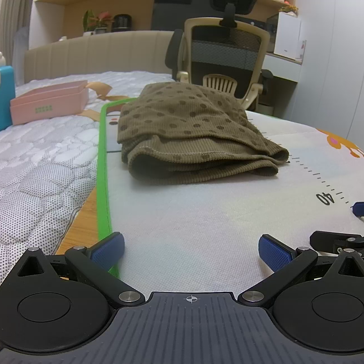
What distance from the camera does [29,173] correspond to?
0.23m

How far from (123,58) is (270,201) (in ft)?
4.99

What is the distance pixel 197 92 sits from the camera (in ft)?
1.06

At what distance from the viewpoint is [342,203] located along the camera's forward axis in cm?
22.0

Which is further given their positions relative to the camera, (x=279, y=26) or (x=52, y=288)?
(x=279, y=26)

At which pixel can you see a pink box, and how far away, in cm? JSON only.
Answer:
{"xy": [48, 105], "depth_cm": 40.8}

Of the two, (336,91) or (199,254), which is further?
(336,91)

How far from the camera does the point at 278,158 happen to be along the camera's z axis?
0.29 meters

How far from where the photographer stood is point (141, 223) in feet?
0.58

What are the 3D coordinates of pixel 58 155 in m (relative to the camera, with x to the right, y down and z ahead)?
(-0.185, -0.040, 0.273)

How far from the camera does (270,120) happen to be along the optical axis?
0.43 m

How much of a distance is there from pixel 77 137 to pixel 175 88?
0.618ft

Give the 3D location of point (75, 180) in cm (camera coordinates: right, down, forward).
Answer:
(-13.0, -0.3, 23.4)

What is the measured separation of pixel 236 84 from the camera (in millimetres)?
1087

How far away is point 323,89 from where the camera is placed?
1019 millimetres

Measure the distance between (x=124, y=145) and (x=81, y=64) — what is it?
5.158ft

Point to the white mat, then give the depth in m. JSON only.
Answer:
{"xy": [204, 224], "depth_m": 0.182}

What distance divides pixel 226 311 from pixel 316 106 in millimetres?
1477

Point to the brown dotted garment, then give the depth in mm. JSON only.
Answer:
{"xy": [190, 140], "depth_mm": 245}

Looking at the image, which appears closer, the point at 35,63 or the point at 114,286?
the point at 114,286
